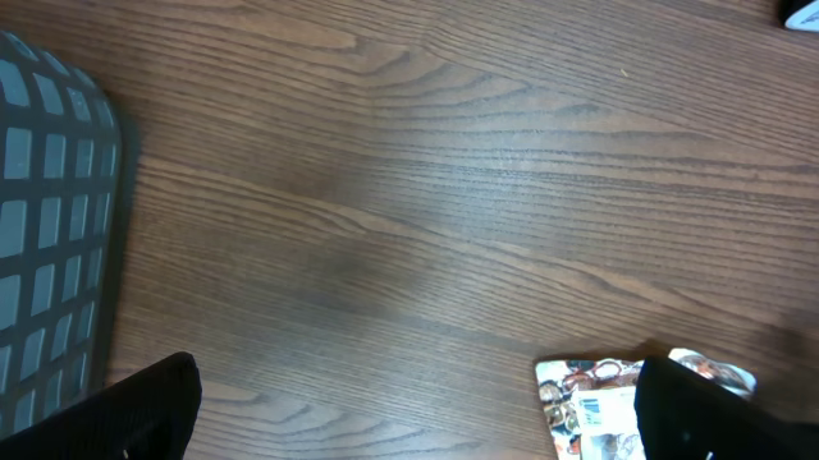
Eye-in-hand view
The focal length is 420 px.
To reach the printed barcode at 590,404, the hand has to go right.
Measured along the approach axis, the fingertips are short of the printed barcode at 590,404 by 17.3 centimeters.
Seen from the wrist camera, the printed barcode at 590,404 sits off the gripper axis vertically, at 20.6 centimeters down.
